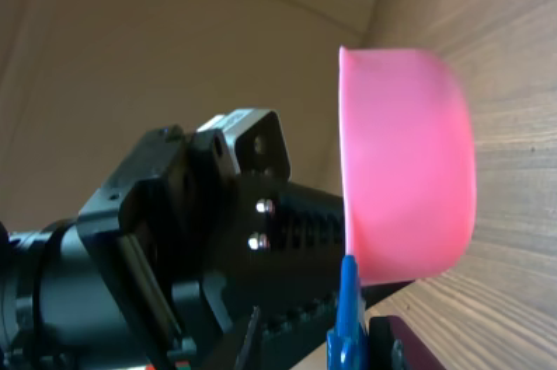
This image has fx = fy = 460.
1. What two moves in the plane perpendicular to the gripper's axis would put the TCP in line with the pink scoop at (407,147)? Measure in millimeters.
Move 21 mm to the right and 30 mm up.
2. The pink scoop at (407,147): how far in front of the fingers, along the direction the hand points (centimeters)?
Looks like 3.1 cm.
